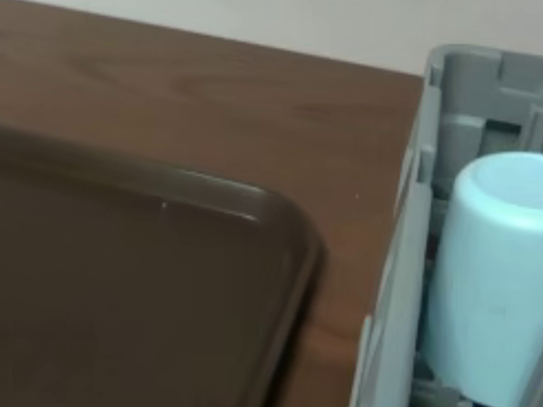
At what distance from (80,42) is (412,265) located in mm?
455

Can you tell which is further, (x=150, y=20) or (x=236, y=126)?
(x=150, y=20)

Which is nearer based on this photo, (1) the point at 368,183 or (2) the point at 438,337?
(2) the point at 438,337

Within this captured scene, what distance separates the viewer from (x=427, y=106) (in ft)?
1.10

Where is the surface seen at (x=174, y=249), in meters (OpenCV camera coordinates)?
(-0.052, 0.024, 0.388)

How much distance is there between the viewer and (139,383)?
0.31 metres

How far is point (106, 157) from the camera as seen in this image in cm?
43.8

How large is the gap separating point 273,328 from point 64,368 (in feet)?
0.32

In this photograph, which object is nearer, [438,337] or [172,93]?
[438,337]

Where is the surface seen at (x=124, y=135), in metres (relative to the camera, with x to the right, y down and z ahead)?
(-0.101, -0.047, 0.486)

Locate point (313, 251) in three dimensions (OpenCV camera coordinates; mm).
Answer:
(22, 25, 387)

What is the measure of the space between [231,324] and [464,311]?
0.375 ft

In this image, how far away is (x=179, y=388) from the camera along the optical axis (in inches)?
12.25

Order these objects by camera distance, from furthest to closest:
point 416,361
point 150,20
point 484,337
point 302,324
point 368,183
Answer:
point 150,20 > point 368,183 > point 302,324 > point 416,361 > point 484,337

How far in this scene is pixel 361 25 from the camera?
59.4 cm

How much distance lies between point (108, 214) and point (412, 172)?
191mm

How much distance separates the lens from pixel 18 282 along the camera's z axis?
0.35 metres

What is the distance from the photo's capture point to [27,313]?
338 millimetres

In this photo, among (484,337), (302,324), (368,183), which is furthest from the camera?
(368,183)

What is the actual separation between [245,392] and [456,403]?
0.288 feet

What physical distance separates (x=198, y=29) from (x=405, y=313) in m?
0.48

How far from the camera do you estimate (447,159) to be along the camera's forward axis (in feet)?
1.42

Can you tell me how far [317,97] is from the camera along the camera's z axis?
21.82 inches
